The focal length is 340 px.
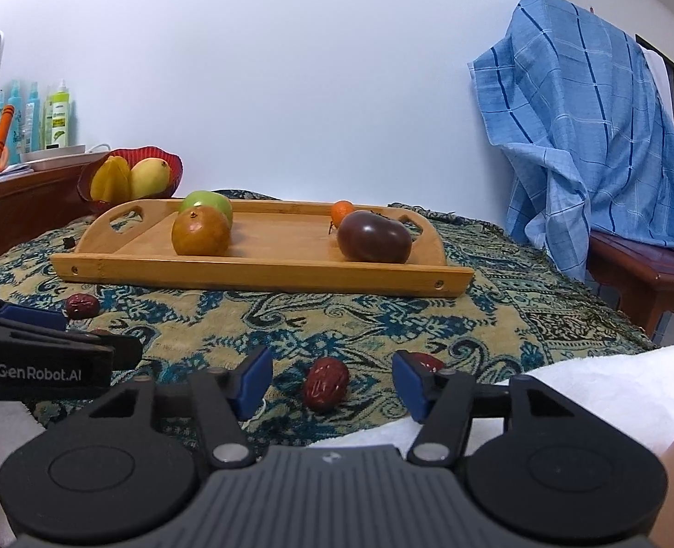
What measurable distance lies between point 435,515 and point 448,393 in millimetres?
45

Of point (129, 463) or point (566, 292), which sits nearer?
point (129, 463)

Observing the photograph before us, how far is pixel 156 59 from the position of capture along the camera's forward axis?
0.665 meters

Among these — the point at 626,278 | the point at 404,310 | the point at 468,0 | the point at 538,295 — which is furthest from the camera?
the point at 468,0

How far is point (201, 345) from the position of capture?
207 mm

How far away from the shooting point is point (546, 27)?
540 millimetres

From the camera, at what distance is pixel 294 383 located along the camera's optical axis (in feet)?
0.609

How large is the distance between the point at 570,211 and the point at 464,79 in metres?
0.416

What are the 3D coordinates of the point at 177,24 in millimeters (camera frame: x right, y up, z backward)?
(-403, 635, -632)

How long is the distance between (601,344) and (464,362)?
15.6 centimetres

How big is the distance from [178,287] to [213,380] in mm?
203

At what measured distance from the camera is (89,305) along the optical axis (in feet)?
0.679

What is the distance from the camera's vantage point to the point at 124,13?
0.599 metres

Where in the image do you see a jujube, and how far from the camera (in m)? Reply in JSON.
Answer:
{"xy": [326, 383], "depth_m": 0.171}

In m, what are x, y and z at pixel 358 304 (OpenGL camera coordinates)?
(0.016, -0.024, -0.266)

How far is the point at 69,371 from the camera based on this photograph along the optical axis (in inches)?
3.67

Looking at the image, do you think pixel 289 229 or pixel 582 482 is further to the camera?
pixel 289 229

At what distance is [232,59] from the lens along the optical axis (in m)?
0.680
